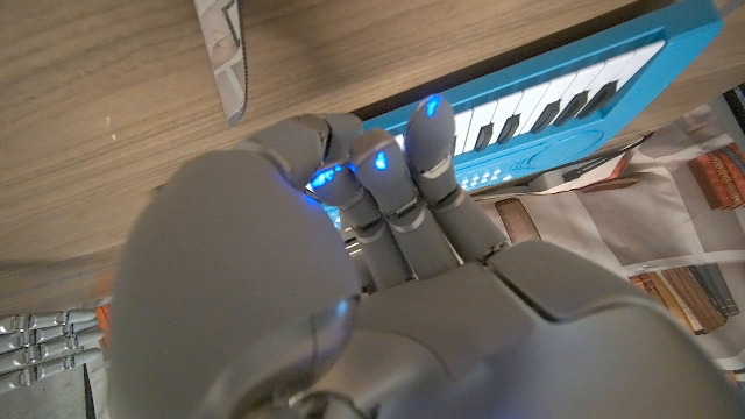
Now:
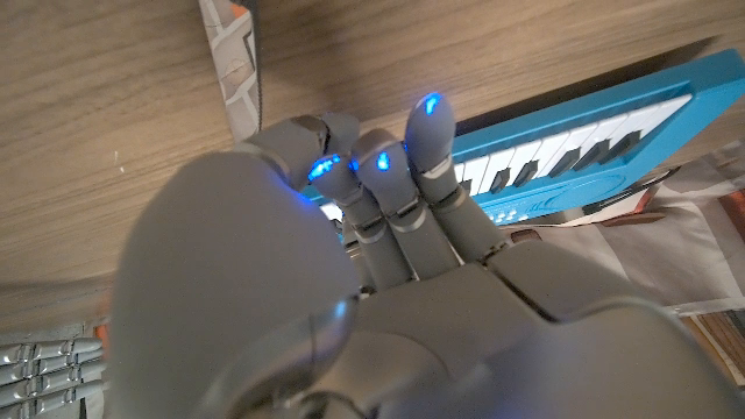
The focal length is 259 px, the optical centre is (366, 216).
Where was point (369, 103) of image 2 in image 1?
[349, 66]
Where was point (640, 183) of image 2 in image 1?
[617, 149]
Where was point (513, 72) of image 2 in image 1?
[484, 34]
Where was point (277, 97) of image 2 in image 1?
[261, 60]
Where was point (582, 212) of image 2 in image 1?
[562, 179]
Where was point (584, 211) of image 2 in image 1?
[564, 178]
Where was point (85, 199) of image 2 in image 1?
[78, 169]
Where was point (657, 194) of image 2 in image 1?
[632, 161]
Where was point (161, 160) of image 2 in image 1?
[151, 126]
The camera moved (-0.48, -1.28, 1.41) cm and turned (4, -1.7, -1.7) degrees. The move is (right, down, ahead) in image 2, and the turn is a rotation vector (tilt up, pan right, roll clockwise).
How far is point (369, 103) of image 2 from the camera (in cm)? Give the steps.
Same point in image 1: (349, 66)
Lens distortion: small, but non-square pixels can throw off triangulation
Depth ≈ 14.9 cm
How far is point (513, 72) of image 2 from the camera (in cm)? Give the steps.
Same point in image 1: (484, 34)
Lens distortion: small, but non-square pixels can throw off triangulation
Depth ≈ 15.0 cm
